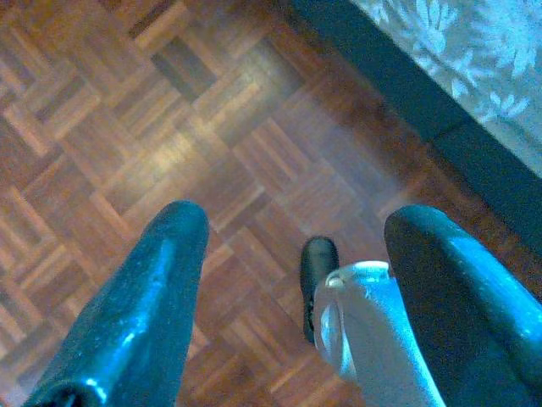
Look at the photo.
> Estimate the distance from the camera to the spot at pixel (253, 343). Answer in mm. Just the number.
655
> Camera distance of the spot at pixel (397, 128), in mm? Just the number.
653
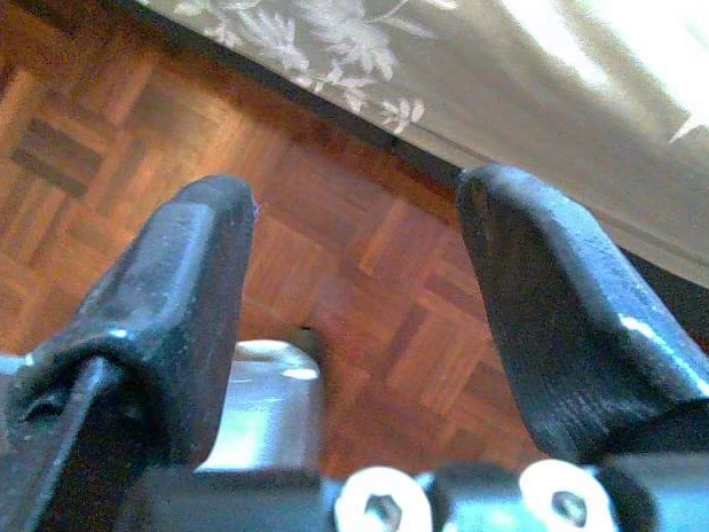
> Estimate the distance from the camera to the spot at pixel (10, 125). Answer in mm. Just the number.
717
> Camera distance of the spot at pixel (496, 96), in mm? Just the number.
347
